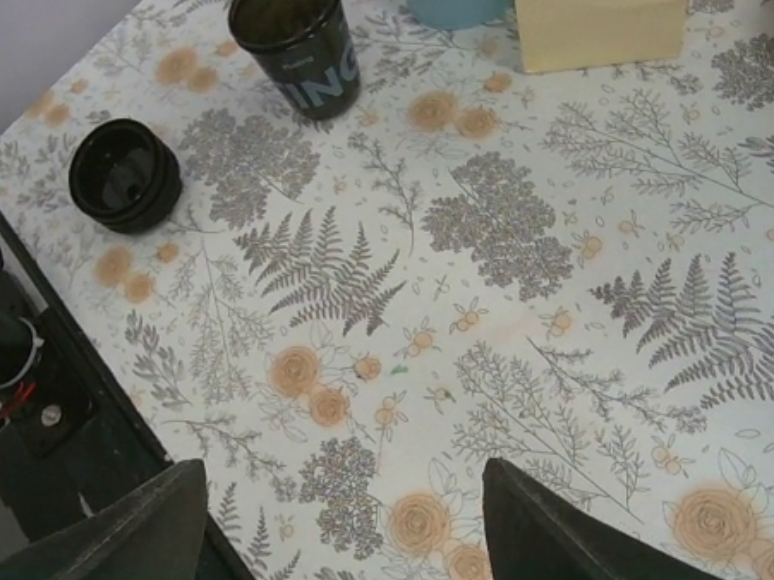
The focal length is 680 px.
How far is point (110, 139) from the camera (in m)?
0.575
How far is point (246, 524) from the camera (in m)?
0.474
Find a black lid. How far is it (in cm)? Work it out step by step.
Position in the image: (126, 174)
Edges: (83, 140), (165, 216)
Span in the image = √((165 - 83)² + (216 - 140)²) = 112 px
Physical span ≈ 9.5 cm
Distance = focal length · physical span / span in the image = 680 · 9.5 / 112 = 57.7 cm
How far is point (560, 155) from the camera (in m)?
0.489
